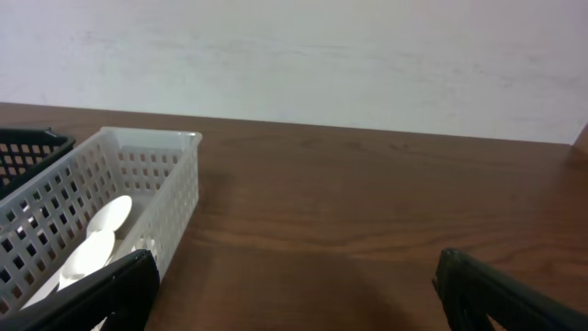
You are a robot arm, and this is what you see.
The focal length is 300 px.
Camera distance of the spot at 301,113? Reply in plain English. Somewhere near 60.7 cm.
Camera distance of the white basket at 170,184? Reply in plain English. Somewhere near 27.8 cm.
Camera distance of the spot at 225,18? Reply in plain English. Somewhere near 51.9 cm.
Camera distance of the spot at 169,289? Reply in plain English. Somewhere near 27.6 cm.
Camera distance of the spot at 401,169? Reply in plain English. Somewhere near 48.3 cm.
Camera distance of the spot at 502,173? Reply in plain English. Somewhere near 49.0 cm.
